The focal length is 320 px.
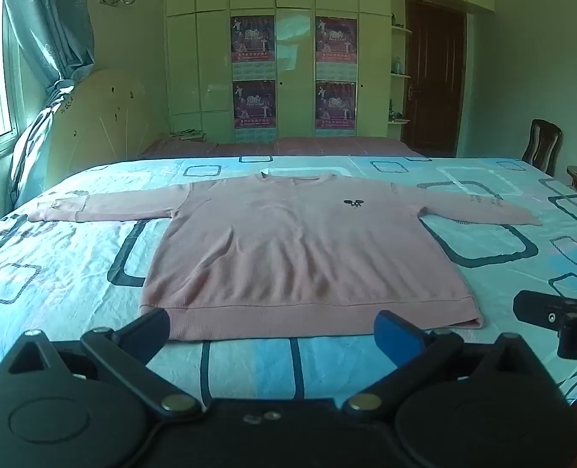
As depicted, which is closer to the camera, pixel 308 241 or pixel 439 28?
pixel 308 241

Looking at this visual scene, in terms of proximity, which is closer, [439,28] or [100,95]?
[100,95]

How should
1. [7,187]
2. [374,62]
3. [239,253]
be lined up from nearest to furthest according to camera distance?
[239,253]
[7,187]
[374,62]

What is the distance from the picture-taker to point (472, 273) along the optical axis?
451 millimetres

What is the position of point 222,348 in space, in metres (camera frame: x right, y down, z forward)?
(-0.073, 0.127, 0.328)

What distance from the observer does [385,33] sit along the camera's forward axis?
2.457m

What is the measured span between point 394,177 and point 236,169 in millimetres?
457

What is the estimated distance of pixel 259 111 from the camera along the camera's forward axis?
9.111ft

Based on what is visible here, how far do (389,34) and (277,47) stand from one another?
3.566 ft

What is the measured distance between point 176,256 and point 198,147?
1952mm

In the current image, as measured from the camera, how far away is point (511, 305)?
377mm

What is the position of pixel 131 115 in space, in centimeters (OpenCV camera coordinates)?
(-100.1, -77.1, 175.3)

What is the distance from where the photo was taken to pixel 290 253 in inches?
19.59

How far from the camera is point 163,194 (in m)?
0.719

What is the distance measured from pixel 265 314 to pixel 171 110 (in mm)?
2841

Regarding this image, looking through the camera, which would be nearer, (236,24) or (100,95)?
(100,95)

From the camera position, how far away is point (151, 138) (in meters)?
2.148

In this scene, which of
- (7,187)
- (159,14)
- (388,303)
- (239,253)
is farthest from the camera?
(159,14)

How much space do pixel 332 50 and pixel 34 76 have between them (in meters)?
2.445

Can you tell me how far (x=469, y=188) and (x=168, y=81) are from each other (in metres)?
2.702

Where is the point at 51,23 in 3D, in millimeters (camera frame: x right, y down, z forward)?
(-894, -818, 743)

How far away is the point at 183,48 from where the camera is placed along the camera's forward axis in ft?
7.876

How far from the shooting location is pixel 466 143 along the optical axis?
3.433 m
